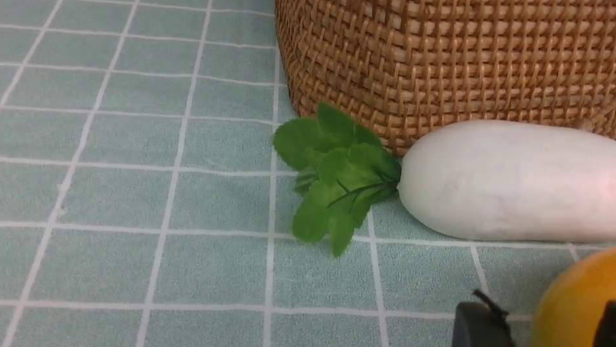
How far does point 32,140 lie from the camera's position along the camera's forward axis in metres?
0.294

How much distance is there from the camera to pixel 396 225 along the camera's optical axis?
276mm

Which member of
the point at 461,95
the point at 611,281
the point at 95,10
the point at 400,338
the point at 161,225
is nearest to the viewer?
the point at 611,281

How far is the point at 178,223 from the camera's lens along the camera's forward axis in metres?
0.263

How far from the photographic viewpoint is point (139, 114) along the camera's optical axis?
0.318 metres

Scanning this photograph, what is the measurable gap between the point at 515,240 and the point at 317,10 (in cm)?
14.5

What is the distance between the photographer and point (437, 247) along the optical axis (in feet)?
0.880

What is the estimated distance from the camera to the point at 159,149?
29.9 cm

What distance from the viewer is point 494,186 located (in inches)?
9.61

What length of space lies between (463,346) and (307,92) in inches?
9.07

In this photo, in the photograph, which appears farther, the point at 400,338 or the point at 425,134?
the point at 425,134

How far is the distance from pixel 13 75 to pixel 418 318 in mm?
254

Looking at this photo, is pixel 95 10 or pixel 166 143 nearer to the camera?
pixel 166 143

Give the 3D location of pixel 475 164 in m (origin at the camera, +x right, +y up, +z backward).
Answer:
(0.071, 0.004, -0.247)

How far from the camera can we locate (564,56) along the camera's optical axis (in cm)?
28.5

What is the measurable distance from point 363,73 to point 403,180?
5.8 centimetres

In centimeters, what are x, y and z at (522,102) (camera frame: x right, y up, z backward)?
(10.9, 3.6, -30.0)

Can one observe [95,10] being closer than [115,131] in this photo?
No

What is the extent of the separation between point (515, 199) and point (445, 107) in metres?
0.067

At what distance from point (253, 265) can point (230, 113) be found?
10.7 cm

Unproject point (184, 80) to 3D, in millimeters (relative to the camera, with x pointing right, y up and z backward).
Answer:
(-71, 54, -344)

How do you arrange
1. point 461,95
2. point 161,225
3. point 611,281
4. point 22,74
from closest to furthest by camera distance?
1. point 611,281
2. point 161,225
3. point 461,95
4. point 22,74

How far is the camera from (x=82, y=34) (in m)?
0.370
